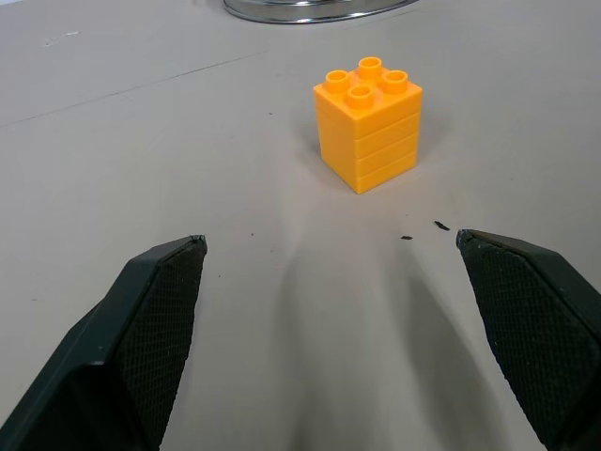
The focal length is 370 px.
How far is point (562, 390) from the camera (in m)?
0.062
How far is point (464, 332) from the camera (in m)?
0.112
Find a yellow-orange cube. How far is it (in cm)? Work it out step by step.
Location: (366, 123)
Edges: (364, 58), (377, 186)
Size in the image = √((377 - 364)² + (186 - 58)²) = 129 px
True size ≈ 5.2 cm
Distance = focal length × true size / size in the image = 370 × 5.2 / 129 = 14.9 cm
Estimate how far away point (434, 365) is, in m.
0.107
